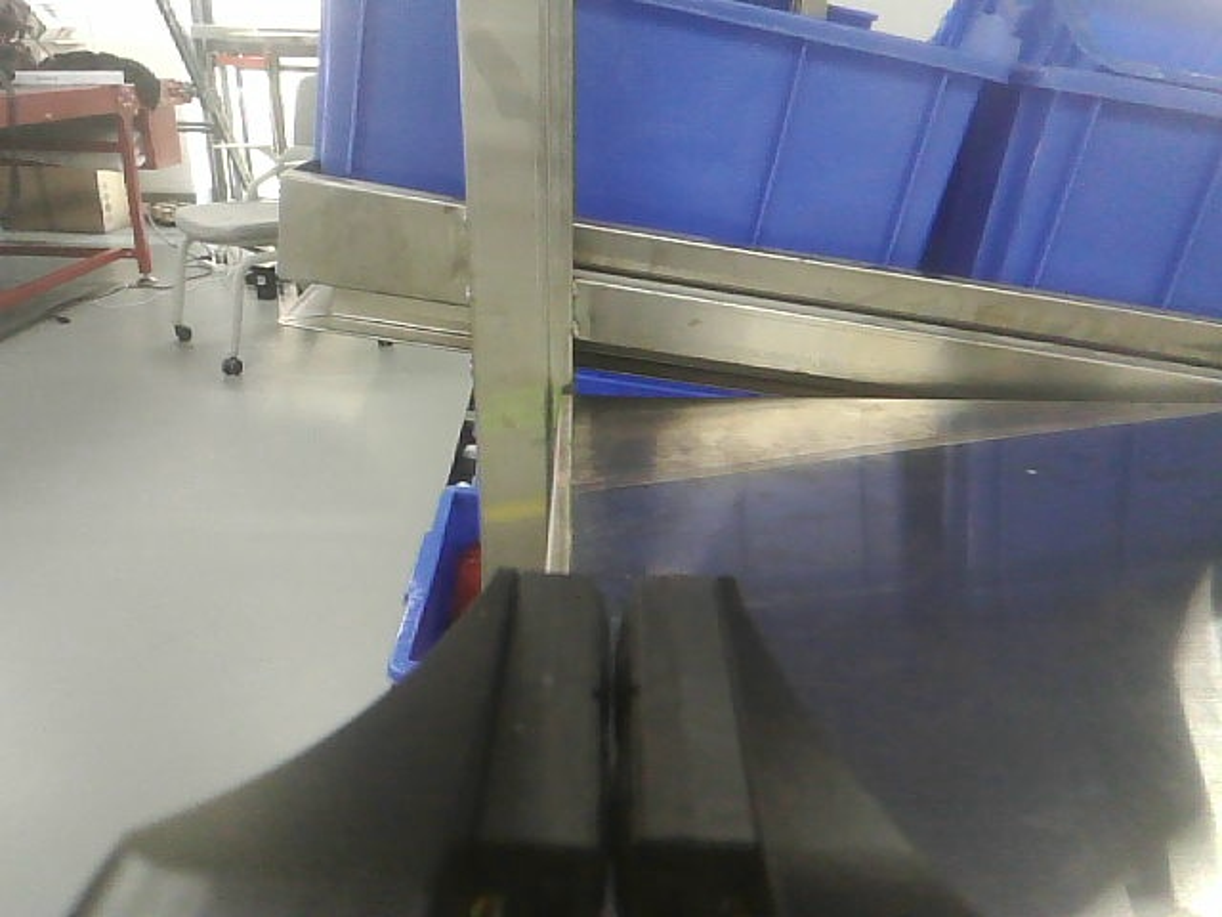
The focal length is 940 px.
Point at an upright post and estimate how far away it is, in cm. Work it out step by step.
Pixel: (518, 287)
Edge pixels: (472, 290), (571, 290)
Span in the image = 571 − 472 = 99 px
True span ≈ 6.1 cm
Depth = focal length × true span ÷ span in the image = 940 × 6.1 ÷ 99 = 57.9 cm
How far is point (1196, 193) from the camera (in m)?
0.652
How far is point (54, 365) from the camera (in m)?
2.697
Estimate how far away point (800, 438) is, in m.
0.543
